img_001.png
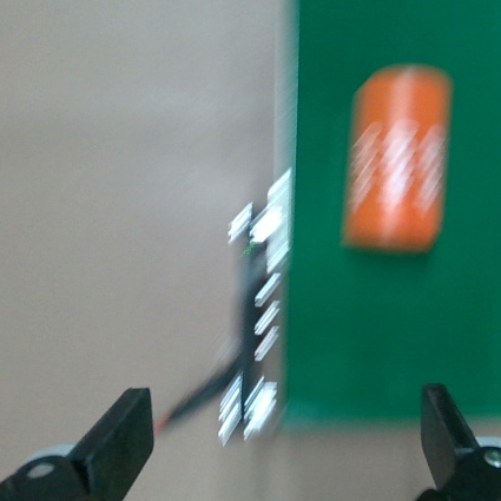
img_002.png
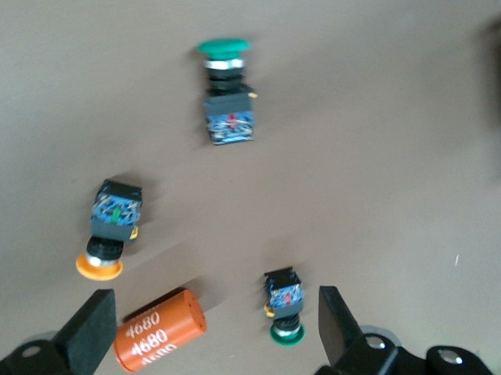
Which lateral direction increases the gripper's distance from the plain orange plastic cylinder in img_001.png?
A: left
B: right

A

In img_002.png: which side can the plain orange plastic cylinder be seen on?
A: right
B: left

B

